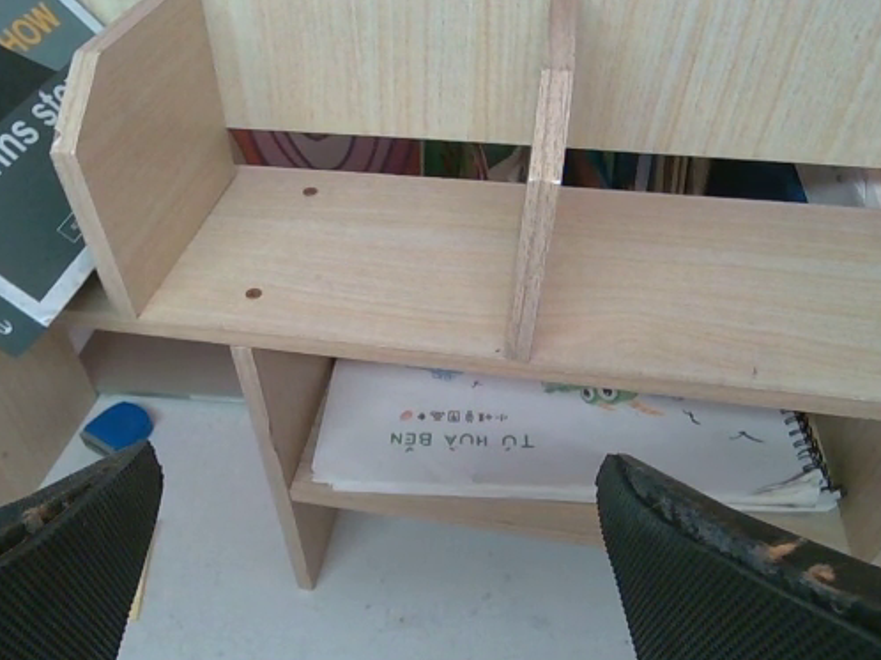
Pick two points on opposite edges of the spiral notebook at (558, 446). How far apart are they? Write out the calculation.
True span ≈ 28.6 cm
Edges: (320, 423), (826, 472)
Span in pixels = sqrt((826 - 320)^2 + (472 - 423)^2) = 508 px
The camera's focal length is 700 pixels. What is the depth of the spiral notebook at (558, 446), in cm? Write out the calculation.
Depth = focal length * true span / span in pixels = 700 * 28.6 / 508 = 39.4 cm
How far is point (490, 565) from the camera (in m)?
0.509
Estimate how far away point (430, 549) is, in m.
0.521
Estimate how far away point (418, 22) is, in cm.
33.9
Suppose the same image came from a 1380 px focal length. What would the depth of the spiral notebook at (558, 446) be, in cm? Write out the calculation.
Depth = focal length * true span / span in pixels = 1380 * 28.6 / 508 = 77.7 cm
